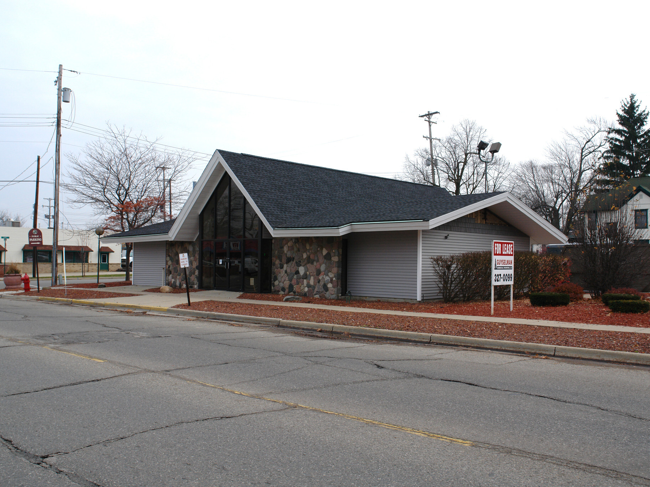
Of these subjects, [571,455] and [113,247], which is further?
[113,247]

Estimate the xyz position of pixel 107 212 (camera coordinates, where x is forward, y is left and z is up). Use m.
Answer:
(35.37, 15.00, 2.17)

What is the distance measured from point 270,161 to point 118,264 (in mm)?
43161

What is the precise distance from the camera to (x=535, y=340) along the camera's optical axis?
397 inches

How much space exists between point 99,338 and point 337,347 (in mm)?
5138

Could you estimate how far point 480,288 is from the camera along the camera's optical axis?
56.1 ft

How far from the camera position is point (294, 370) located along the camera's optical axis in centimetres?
785

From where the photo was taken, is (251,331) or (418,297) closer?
(251,331)

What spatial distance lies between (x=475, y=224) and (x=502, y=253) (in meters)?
5.72

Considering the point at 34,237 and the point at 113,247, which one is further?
the point at 113,247

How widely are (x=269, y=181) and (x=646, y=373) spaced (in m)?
16.6

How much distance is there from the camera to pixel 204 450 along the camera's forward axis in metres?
4.48

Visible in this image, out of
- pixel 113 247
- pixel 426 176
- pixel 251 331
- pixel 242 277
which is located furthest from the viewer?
pixel 113 247

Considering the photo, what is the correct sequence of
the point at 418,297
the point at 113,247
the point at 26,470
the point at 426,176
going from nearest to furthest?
the point at 26,470 → the point at 418,297 → the point at 426,176 → the point at 113,247

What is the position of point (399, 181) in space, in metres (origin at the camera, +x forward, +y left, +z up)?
(28.23, -4.09, 3.42)

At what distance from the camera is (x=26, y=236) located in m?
55.0

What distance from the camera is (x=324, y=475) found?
13.0 feet

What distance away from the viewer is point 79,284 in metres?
30.9

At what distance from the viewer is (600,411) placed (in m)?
5.79

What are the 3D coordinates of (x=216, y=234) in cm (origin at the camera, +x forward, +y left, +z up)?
(2273, 480, 38)

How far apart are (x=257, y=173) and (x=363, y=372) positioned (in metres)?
15.4

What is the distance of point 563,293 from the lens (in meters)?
15.6

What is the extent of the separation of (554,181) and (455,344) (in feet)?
118
